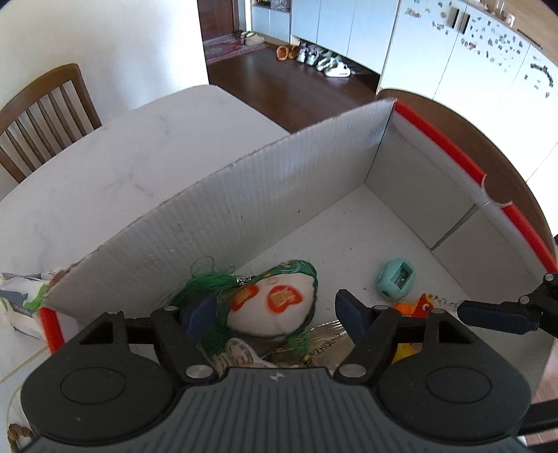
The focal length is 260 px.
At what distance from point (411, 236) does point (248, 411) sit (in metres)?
0.237

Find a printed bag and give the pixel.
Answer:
(21, 296)

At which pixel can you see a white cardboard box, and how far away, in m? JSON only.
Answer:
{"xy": [244, 195], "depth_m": 0.154}

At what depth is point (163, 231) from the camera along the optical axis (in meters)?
0.130

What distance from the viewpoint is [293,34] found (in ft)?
6.142

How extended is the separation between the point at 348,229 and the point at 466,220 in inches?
4.32

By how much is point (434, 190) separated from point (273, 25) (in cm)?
264.6

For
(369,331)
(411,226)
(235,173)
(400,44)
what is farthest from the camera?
(400,44)

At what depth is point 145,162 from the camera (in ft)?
0.927

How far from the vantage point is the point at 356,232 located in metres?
0.236

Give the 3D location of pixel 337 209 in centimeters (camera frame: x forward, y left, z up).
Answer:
(24.6, -5.9, 2.1)

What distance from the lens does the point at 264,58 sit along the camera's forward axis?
6.479ft

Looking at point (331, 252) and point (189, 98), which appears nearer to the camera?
point (331, 252)

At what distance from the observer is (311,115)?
153.7cm

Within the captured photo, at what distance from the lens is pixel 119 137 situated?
0.309 meters

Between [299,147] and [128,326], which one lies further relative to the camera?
[299,147]

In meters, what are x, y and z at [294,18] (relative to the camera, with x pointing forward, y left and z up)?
(1.706, -0.165, 1.862)

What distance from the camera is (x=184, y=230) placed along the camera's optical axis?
14.0cm

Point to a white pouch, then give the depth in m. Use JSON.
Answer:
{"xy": [272, 303], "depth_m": 0.154}

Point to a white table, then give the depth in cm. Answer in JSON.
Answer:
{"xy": [122, 164], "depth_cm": 28.2}

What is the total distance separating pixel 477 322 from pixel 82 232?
366 millimetres
